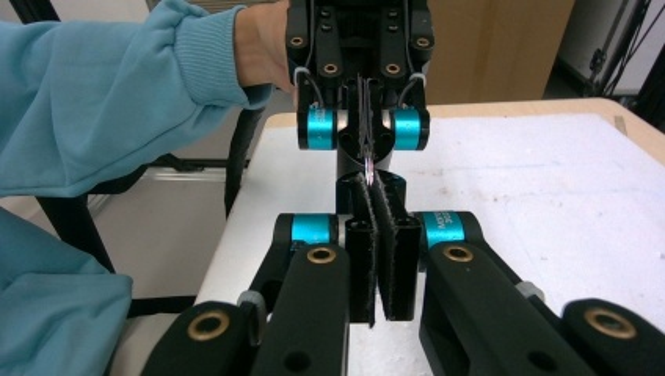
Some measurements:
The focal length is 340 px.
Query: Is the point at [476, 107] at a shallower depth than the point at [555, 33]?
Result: yes
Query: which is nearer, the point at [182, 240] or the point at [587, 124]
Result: the point at [587, 124]
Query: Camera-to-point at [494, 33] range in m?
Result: ~1.62 metres
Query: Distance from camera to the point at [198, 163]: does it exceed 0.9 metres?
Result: yes
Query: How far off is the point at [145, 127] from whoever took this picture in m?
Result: ~0.29 metres
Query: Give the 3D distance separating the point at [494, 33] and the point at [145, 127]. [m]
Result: ~1.77 metres
